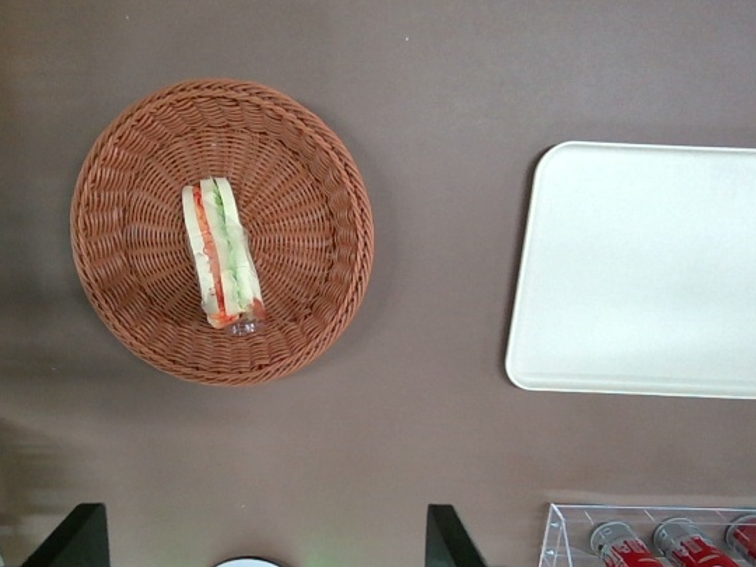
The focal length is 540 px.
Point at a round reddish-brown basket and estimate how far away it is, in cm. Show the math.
Position in the image: (308, 193)
Endpoints: (221, 80), (221, 384)
Span in the image = 384 - 80 = 304 px
Real span: about 29.1 cm
Distance = focal length * real span / span in the image = 540 * 29.1 / 304 = 51.7 cm
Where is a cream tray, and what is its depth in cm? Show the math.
Position in the image: (644, 276)
Endpoints: (629, 394), (640, 144)
Span in the image = sqrt((640 - 629)^2 + (394 - 144)^2) = 250 px
Real span: about 27.2 cm
Distance = focal length * real span / span in the image = 540 * 27.2 / 250 = 58.8 cm
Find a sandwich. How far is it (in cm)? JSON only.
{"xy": [221, 256], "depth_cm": 48.9}
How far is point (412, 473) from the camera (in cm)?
66.2
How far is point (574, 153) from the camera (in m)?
0.541
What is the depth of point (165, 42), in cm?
52.2
